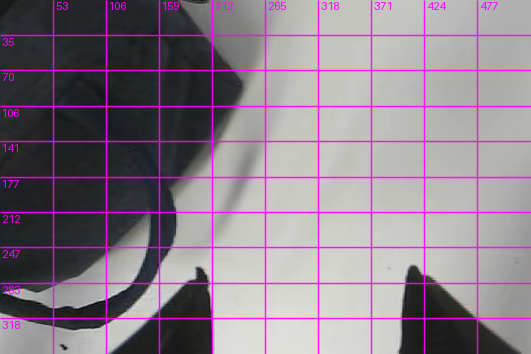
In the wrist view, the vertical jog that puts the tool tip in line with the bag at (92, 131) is 0.006 m up.
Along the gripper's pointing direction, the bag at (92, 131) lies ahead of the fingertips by 0.134 m.
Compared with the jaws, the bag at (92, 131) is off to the left.
